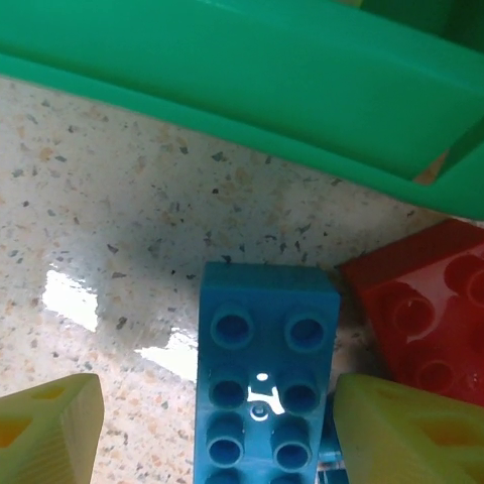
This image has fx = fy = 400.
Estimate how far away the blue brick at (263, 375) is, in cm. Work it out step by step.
Physical size ≈ 3.1 cm
Endpoints: (196, 373), (329, 377)
Size in the image = √((329 − 196)² + (377 − 373)²) = 133 px
Depth = focal length × physical size ÷ size in the image = 400 × 3.1 ÷ 133 = 9.3 cm
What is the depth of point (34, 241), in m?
0.108
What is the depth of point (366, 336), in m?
0.108
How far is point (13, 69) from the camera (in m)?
0.067
